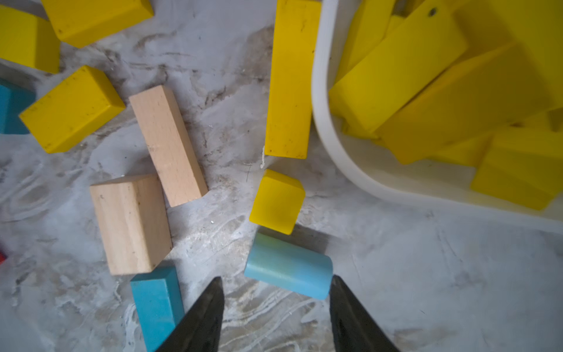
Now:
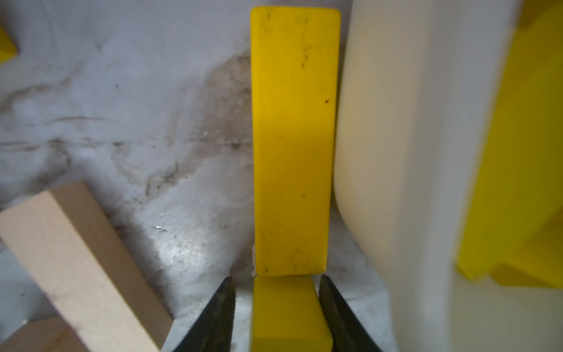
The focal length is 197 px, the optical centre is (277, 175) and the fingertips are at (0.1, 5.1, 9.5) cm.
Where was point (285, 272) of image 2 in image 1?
[281, 154]
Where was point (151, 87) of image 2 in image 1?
[217, 40]
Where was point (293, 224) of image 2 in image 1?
[288, 123]
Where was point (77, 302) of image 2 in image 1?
[163, 154]
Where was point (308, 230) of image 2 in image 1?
[297, 128]
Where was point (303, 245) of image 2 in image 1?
[293, 137]
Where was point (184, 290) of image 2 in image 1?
[218, 170]
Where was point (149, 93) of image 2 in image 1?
[216, 43]
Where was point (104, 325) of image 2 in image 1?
[174, 173]
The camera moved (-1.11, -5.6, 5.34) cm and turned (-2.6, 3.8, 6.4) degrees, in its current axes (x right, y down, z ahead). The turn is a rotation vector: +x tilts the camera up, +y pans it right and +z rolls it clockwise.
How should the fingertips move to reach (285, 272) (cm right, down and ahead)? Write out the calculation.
Same point in image 1: (281, 154)
Lens distortion: small, but non-square pixels can throw off triangulation
Estimated depth ~ 8.1 cm
Right of the camera ~ 0.3 cm
Down from the camera ~ 3.7 cm
Offset = (right, down, depth) - fingertips = (0.3, 3.7, 8.1) - (0.1, 5.1, 9.5) = (0.2, -1.4, -1.4) cm
Between the fingers? no
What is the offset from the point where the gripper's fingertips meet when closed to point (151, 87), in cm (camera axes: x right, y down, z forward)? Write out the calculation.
Same point in image 1: (217, 40)
Lens distortion: small, but non-square pixels can throw off triangulation
Estimated depth ~ 7.7 cm
Right of the camera ~ -4.9 cm
Down from the camera ~ -3.2 cm
Offset = (right, down, depth) - fingertips = (-4.9, -3.2, 7.7) - (0.1, 5.1, 9.5) = (-5.0, -8.3, -1.8) cm
Between the fingers? no
